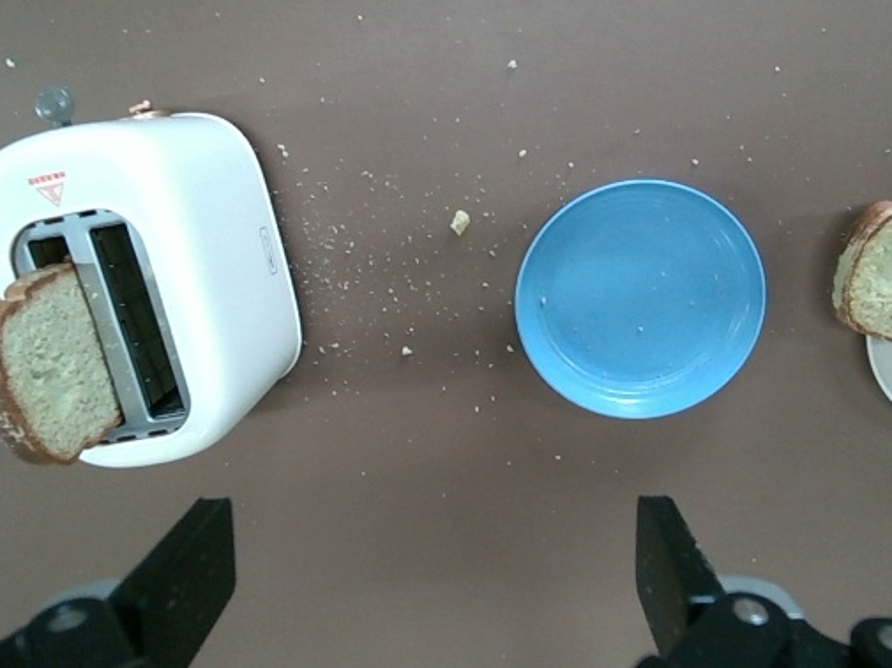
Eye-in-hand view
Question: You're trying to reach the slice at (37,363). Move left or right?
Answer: I'd say left.

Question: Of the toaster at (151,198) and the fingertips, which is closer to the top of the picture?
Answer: The toaster at (151,198) is nearer the top of the picture than the fingertips.

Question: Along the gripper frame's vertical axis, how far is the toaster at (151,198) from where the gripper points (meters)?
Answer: Move the gripper 0.072 meters up.

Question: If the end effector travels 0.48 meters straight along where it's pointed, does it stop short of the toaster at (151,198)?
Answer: no

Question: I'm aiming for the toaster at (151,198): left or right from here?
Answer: Going by the photo, left.

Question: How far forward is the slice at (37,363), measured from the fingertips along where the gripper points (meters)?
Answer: Around 0.215 meters to go.

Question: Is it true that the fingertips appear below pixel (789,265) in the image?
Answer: Yes.

